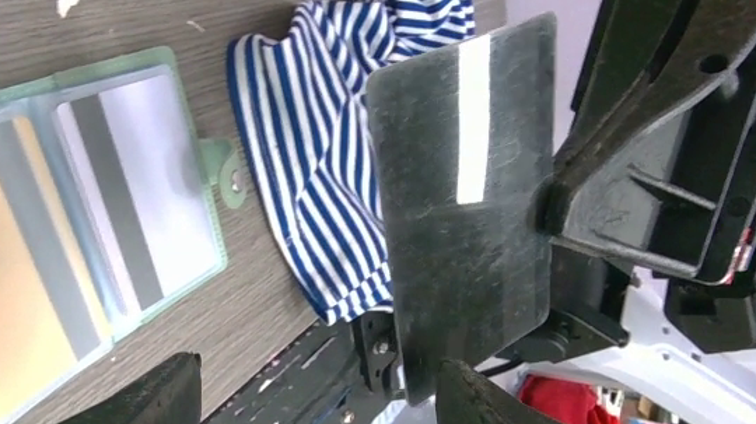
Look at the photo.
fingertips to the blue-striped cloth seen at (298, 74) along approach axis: 18.4 centimetres
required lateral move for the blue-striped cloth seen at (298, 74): left
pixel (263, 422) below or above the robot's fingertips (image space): below
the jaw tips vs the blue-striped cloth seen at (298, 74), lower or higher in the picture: lower
